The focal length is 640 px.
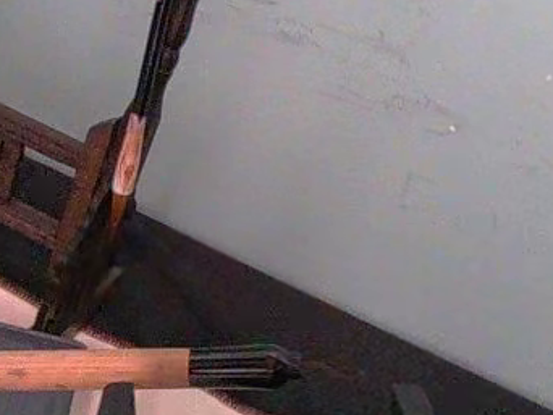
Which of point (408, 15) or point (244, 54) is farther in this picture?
point (244, 54)

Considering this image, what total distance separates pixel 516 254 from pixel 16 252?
324 millimetres

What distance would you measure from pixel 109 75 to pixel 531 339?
35.6 centimetres

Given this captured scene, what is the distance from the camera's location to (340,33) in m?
0.413

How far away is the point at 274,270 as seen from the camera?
480 millimetres

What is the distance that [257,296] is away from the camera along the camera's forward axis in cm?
44.4

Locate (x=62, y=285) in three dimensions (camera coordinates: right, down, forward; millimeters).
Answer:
(-100, 36, 290)

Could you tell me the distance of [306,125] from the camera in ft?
1.441

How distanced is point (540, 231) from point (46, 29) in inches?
14.71

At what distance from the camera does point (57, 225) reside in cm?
31.2

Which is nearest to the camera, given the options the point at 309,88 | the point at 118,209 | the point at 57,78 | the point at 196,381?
the point at 196,381

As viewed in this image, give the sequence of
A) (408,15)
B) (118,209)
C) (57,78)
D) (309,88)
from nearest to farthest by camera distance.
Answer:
(118,209) < (408,15) < (309,88) < (57,78)

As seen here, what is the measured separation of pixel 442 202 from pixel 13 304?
28.0 centimetres

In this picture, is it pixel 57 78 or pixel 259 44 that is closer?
pixel 259 44

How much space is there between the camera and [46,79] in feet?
1.535

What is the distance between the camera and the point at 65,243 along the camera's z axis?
0.288m

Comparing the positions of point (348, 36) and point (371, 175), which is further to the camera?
point (371, 175)

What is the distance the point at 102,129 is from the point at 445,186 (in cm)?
24.3

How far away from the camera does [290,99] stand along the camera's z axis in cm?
43.5

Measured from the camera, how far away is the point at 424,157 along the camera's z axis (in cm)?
43.1

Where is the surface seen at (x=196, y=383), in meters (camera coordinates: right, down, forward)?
(-0.026, 0.057, 0.204)

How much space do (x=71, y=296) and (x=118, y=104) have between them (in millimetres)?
197

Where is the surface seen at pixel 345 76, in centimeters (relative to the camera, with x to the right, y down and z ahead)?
(4.5, -8.6, 42.2)
